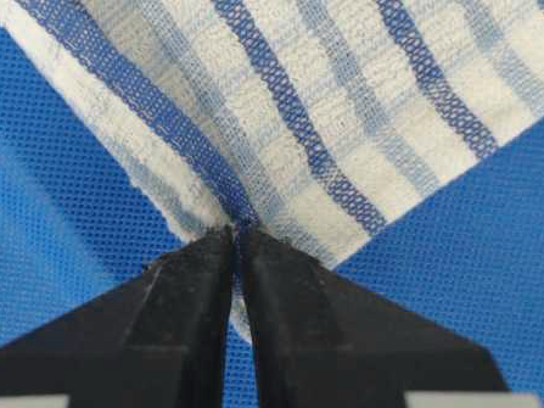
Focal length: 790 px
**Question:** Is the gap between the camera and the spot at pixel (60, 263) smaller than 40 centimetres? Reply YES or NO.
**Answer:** YES

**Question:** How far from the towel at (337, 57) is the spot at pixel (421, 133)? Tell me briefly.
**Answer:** About 2.5 centimetres apart.

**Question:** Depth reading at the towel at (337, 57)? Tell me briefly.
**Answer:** Roughly 17.7 centimetres.

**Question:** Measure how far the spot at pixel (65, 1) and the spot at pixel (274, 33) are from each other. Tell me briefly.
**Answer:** Looks like 4.6 centimetres.

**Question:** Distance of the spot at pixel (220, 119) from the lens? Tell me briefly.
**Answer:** Roughly 17.6 centimetres.

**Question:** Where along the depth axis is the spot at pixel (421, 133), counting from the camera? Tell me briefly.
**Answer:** Looks like 18.0 centimetres.

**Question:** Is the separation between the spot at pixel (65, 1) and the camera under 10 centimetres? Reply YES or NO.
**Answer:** NO

